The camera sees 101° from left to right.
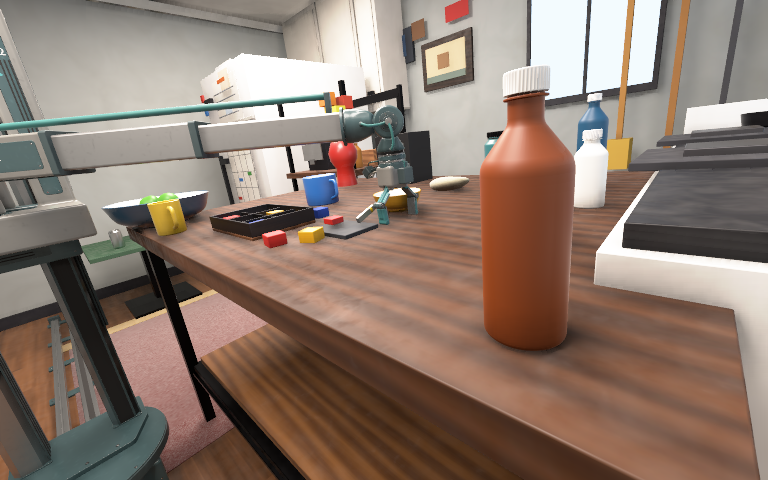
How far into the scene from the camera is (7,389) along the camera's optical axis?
93.6cm

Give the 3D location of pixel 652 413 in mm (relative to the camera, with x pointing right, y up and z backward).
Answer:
(168, -109, -199)

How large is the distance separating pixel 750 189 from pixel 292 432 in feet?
3.638

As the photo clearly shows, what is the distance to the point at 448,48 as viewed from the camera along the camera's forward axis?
3.032m

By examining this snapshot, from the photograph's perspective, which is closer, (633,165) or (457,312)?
(457,312)

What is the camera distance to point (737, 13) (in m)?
1.721

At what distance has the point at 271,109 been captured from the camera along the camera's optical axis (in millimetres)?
2513

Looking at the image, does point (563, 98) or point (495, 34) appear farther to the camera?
point (495, 34)

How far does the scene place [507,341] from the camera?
0.271 meters

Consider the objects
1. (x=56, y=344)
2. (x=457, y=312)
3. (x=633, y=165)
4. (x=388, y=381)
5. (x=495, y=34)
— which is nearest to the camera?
(x=388, y=381)

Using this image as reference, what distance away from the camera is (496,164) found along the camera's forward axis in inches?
9.37

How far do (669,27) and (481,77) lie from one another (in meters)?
1.302

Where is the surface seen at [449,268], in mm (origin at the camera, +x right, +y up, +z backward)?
(94, -41, -457)

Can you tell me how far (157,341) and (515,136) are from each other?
2638 mm

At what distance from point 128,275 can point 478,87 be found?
390.8 cm

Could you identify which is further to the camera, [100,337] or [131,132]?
[100,337]

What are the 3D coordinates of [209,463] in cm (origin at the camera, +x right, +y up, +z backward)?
(-67.8, -86.9, -123.6)

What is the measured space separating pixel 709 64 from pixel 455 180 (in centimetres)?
220.5

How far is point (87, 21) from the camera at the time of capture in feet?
9.172

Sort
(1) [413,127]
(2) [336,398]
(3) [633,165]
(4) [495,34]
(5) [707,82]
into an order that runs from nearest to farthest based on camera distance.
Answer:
(3) [633,165], (2) [336,398], (5) [707,82], (4) [495,34], (1) [413,127]

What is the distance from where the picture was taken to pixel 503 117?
114.70 inches

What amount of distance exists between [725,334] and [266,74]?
111.66 inches

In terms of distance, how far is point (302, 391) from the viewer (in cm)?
109.4
